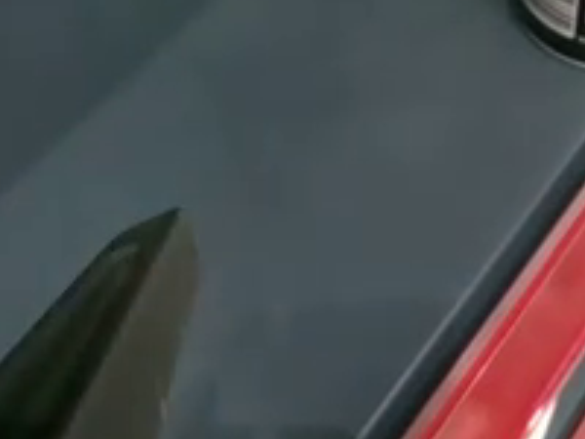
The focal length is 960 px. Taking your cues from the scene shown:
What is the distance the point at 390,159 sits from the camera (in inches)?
11.66

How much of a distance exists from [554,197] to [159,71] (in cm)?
13.6

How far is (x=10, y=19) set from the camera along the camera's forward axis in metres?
0.355

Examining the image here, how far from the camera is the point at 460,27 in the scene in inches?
12.60

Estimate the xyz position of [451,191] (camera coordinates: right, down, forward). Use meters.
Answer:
(0.048, -0.008, 0.286)

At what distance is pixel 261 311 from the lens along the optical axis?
276 mm

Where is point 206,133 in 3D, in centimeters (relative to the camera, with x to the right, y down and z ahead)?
(-2.5, -2.6, 31.4)

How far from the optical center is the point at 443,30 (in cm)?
32.1

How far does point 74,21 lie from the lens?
35.0 centimetres

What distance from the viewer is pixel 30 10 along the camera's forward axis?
1.169ft

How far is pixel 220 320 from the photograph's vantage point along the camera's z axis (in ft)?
0.909

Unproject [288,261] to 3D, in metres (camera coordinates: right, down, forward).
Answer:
(0.000, 0.013, 0.283)

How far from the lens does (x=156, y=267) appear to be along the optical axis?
0.116 m

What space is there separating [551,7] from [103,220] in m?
0.150

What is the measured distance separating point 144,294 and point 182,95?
21.8 cm
